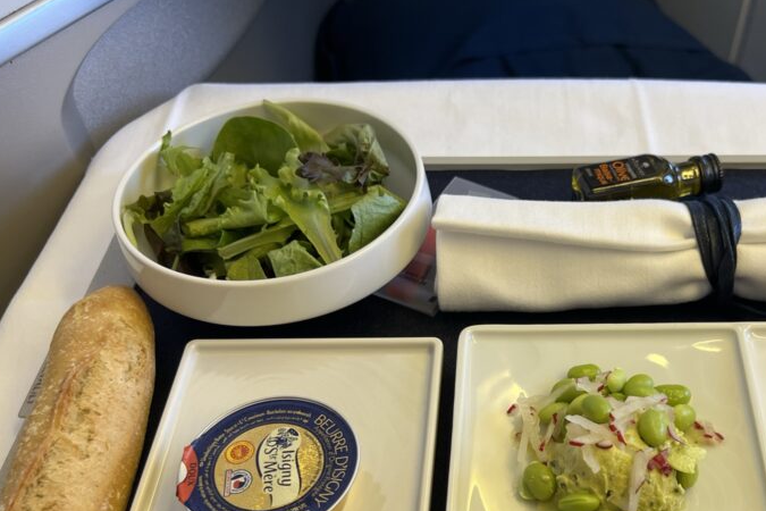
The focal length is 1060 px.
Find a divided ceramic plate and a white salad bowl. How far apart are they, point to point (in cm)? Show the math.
Divided ceramic plate: at (735, 489), depth ≈ 34.1 cm
White salad bowl: at (286, 287), depth ≈ 36.7 cm
Offset across the image ≈ 16.5 cm
Depth offset = 36.7 - 34.1 = 2.6 cm
Distance = √(offset across the image² + depth offset²) = √(16.5² + 2.6²) = 16.7 cm
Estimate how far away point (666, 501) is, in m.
0.332
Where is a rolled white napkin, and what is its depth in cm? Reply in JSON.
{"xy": [673, 267], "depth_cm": 39.3}
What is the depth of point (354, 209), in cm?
38.4
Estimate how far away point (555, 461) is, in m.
0.340
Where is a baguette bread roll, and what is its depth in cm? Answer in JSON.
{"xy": [67, 486], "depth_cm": 33.2}
